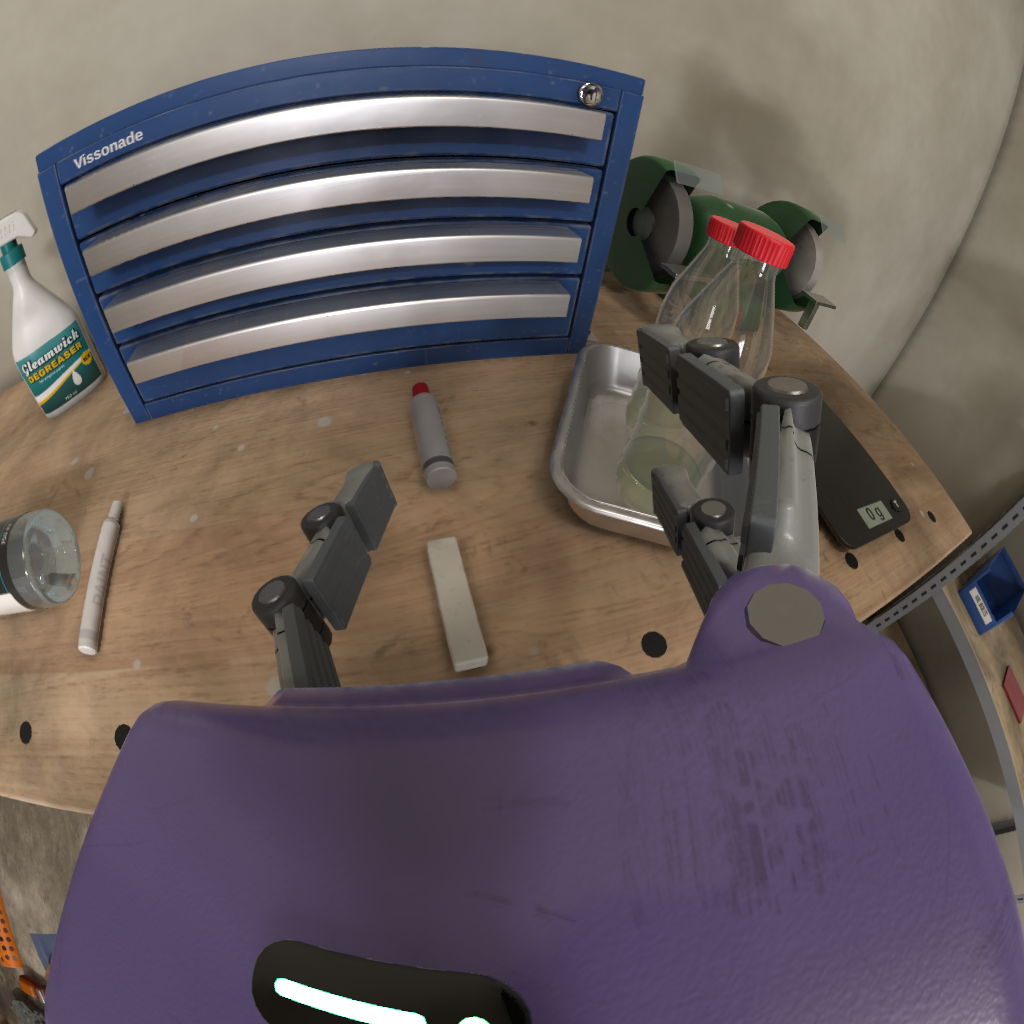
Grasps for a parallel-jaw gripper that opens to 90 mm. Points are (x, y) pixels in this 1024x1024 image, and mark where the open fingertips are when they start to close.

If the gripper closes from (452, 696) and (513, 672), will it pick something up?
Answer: No

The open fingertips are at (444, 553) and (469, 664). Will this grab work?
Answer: No

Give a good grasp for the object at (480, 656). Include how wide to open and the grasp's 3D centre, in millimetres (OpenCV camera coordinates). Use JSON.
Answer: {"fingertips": [[421, 611], [487, 598]], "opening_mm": 42, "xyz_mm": [-36, 58, 264]}

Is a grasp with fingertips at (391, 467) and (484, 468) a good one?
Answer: Yes

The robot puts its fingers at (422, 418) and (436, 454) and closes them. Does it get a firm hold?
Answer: No

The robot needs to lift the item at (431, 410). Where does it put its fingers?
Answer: [[401, 439], [456, 431]]

